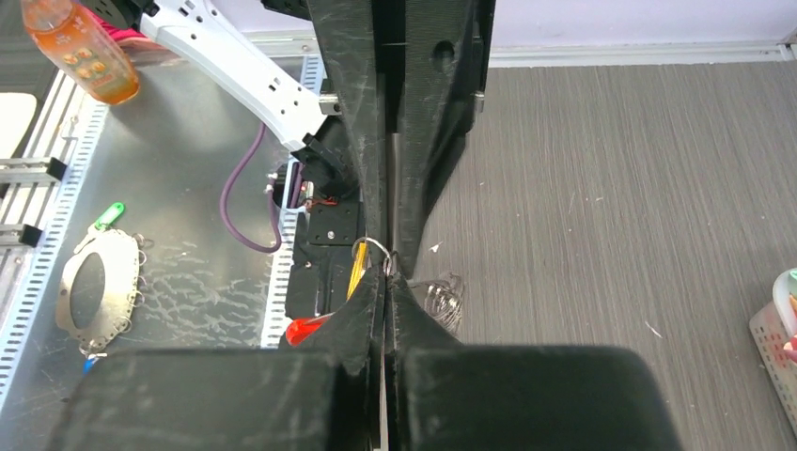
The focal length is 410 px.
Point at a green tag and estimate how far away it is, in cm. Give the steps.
Position in the image: (109, 216)
Opposite edges: (97, 228), (122, 203)
Span in pixels = sqrt((122 - 97)**2 + (228 - 203)**2) = 35 px
Physical span ~ 5.2 cm
Distance from the camera = focal length * physical span / span in pixels = 410 * 5.2 / 35 = 60.9 cm
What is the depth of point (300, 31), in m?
0.737
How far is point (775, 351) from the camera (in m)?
0.449
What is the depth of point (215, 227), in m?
0.602
